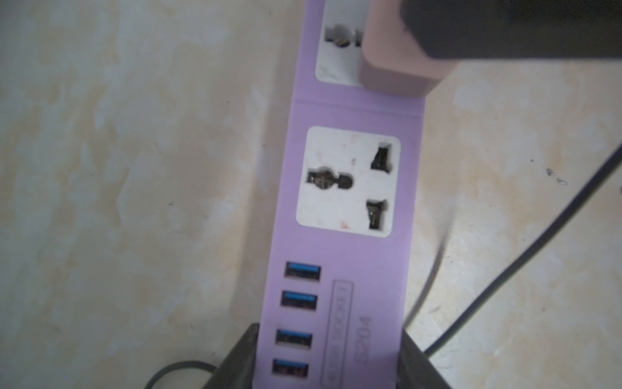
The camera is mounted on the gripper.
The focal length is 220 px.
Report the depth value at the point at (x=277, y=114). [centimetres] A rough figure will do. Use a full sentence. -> From where the picture was taken, the point at (x=277, y=114) is about 10 centimeters away.
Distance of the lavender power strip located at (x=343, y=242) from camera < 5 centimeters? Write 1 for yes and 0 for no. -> 0
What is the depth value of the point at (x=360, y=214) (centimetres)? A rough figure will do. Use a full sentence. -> The camera sees the point at (x=360, y=214) at a depth of 7 centimeters.
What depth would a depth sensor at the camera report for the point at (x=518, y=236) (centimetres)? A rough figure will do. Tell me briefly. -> The point at (x=518, y=236) is at a depth of 10 centimeters.
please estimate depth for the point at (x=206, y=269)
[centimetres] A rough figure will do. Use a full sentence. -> In this image, the depth of the point at (x=206, y=269) is roughly 10 centimeters.
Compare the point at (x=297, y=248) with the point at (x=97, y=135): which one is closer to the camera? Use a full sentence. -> From the camera's viewpoint, the closer of the point at (x=297, y=248) and the point at (x=97, y=135) is the point at (x=297, y=248).
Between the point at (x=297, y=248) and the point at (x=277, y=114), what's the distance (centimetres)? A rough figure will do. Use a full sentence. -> Going straight from the point at (x=297, y=248) to the point at (x=277, y=114) covers 6 centimeters.
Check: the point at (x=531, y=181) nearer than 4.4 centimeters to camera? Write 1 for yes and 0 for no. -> 0
